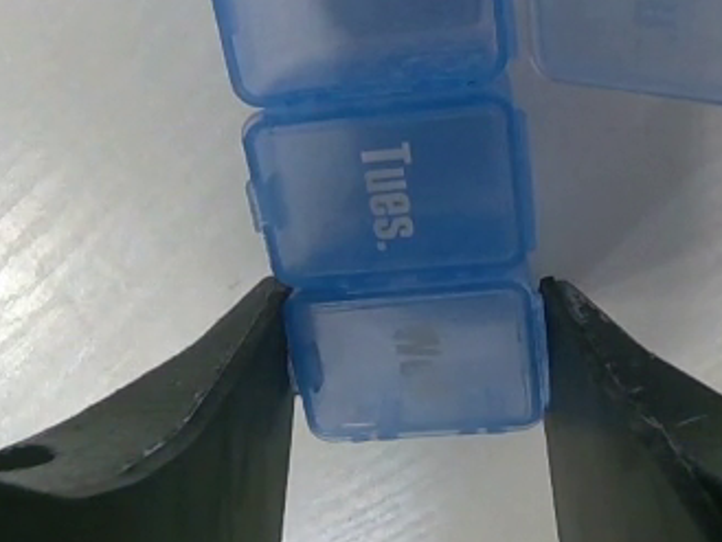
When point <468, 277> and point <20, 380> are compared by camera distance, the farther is point <20, 380>.
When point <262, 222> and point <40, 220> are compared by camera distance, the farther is point <40, 220>.
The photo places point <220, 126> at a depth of 14.7 cm.
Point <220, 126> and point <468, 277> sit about 5.2 cm from each other.
